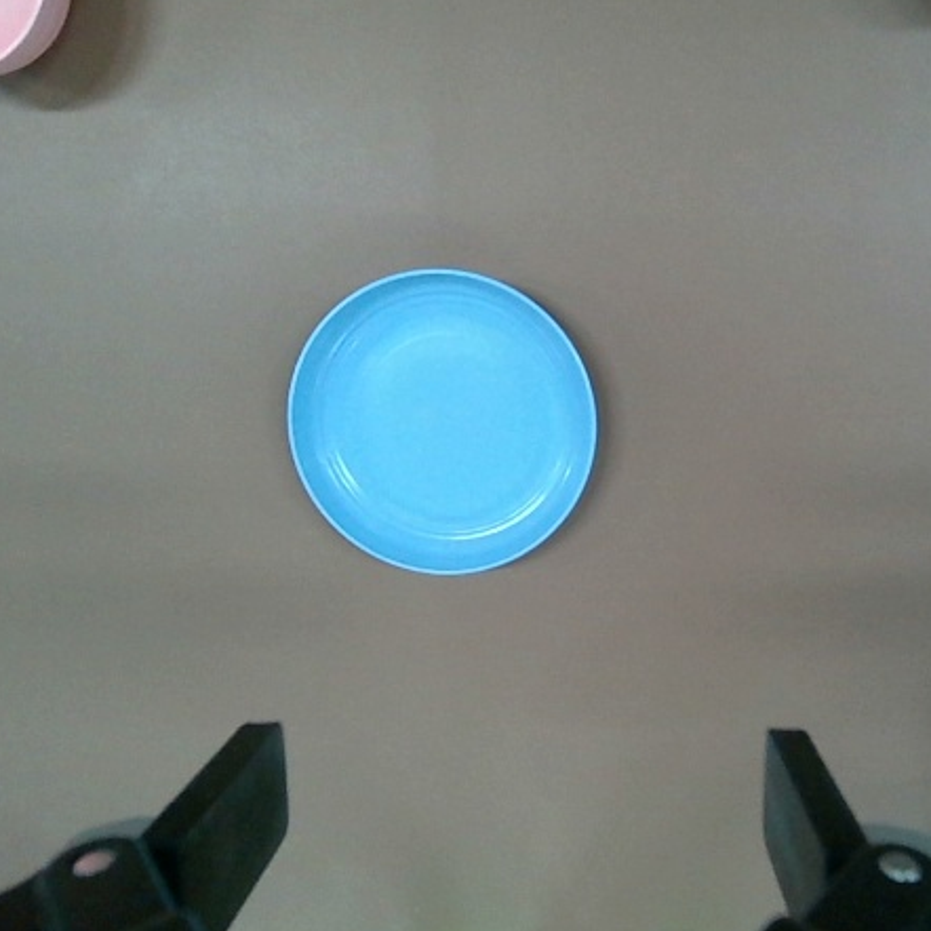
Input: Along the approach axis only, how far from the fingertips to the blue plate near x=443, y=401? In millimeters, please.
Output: 388 mm
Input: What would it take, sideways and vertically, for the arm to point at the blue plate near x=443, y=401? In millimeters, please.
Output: Left by 81 mm / up by 49 mm
